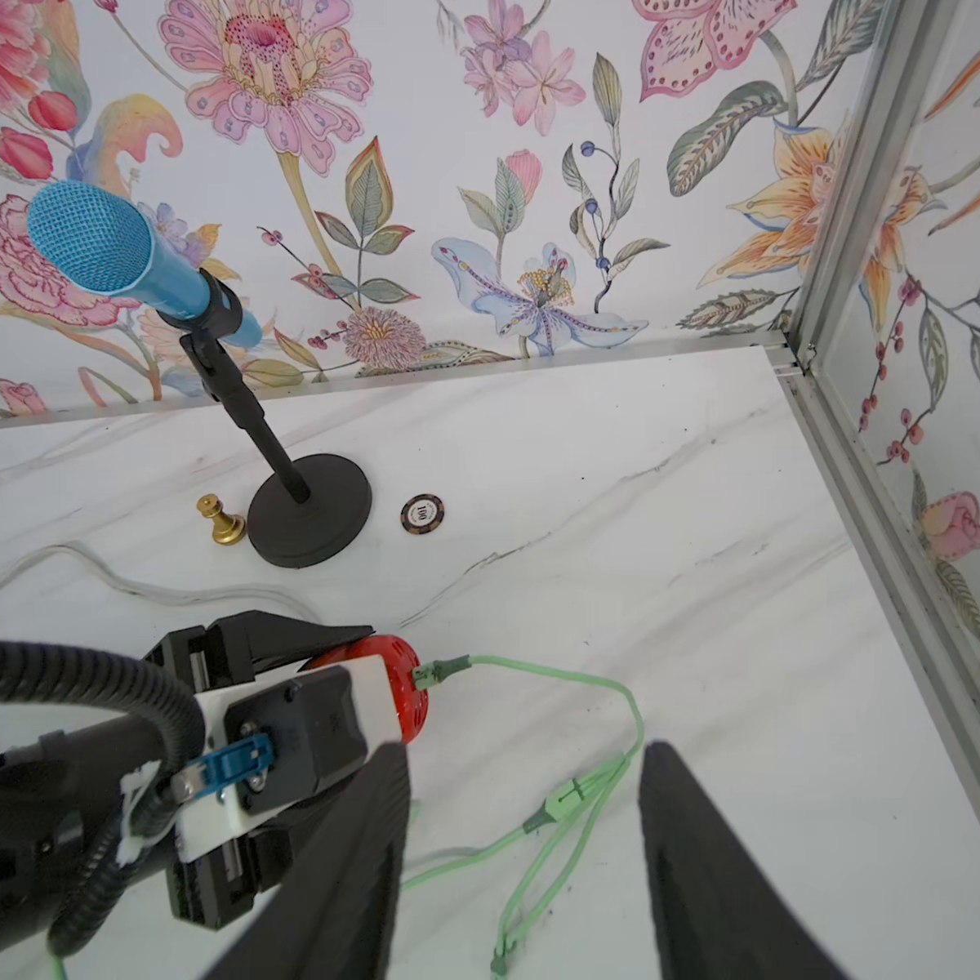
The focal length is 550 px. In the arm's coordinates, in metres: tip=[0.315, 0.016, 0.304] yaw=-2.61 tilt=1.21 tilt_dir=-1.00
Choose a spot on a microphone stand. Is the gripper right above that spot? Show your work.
Microphone stand: at (327, 527)
Where the gripper would land: (583, 938)
Offset right in the image ≈ -0.206 m
Offset up in the image ≈ 0.264 m
Image right, in the arm's axes = (cos(yaw), sin(yaw)) = (cos(-2.61), sin(-2.61)) = (-0.862, -0.507)
Image up, in the arm's axes = (-sin(yaw), cos(yaw)) = (0.507, -0.862)
Move = offset right · image right + offset up · image up = -0.206 · (-0.862, -0.507) + 0.264 · (0.507, -0.862) = (0.311, -0.123) m
Target = tip + move = (0.315, 0.016) + (0.311, -0.123) = (0.626, -0.107) m
Length of the move = √(0.311² + (-0.123)²) = 0.334 m
Lined up (within 0.02 m)? 0.334 ≥ 0.02, so no
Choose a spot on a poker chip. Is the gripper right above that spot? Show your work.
Poker chip: at (421, 514)
Where the gripper would land: (583, 938)
Offset right in the image ≈ -0.128 m
Offset up in the image ≈ 0.283 m
Image right, in the arm's axes = (cos(yaw), sin(yaw)) = (cos(-2.61), sin(-2.61)) = (-0.862, -0.507)
Image up, in the arm's axes = (-sin(yaw), cos(yaw)) = (0.507, -0.862)
Move = offset right · image right + offset up · image up = -0.128 · (-0.862, -0.507) + 0.283 · (0.507, -0.862) = (0.254, -0.179) m
Target = tip + move = (0.315, 0.016) + (0.254, -0.179) = (0.569, -0.163) m
Length of the move = √(0.254² + (-0.179)²) = 0.311 m
Lined up (within 0.02 m)? 0.311 ≥ 0.02, so no
